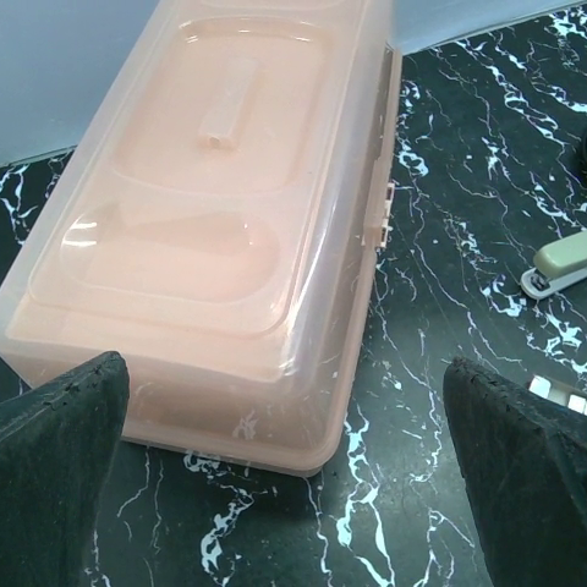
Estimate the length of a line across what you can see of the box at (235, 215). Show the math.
True span ≈ 22.4 cm
Opposite edges: (63, 177), (377, 247)
Apparent span = √((377 - 63)² + (247 - 177)²) = 322 px
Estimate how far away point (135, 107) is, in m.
0.371
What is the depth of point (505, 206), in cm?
55.7
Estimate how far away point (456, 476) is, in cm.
42.7
